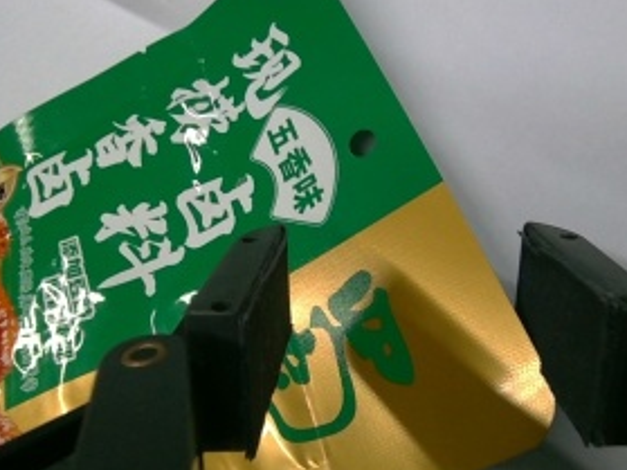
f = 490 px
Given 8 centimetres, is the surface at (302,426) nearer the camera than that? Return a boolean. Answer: false
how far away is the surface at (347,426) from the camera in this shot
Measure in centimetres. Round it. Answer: 11 centimetres
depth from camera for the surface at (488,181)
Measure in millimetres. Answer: 130 millimetres
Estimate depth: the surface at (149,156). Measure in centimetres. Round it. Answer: 16 centimetres
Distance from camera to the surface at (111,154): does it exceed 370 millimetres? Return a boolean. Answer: false
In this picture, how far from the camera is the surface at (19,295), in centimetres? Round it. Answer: 16 centimetres
